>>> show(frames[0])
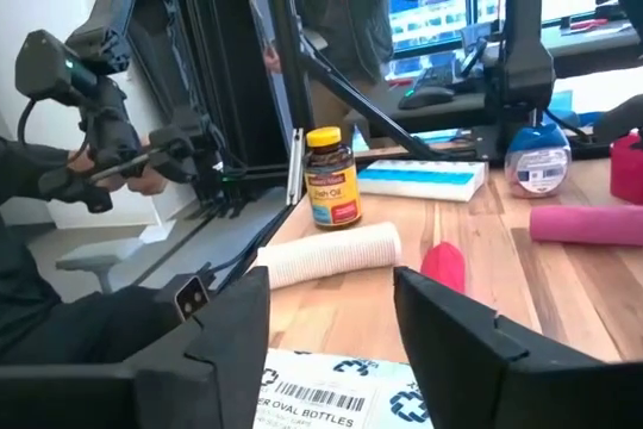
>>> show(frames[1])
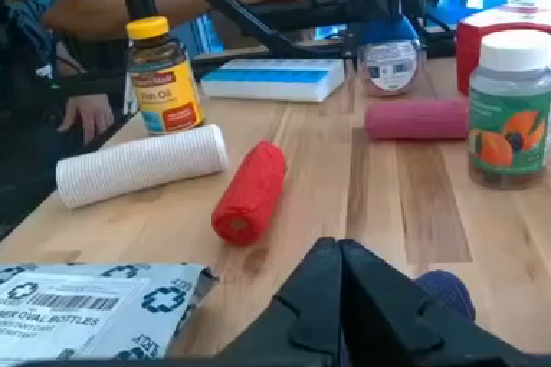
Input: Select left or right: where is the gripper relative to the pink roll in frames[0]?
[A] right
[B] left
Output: B
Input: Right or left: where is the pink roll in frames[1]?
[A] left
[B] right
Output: B
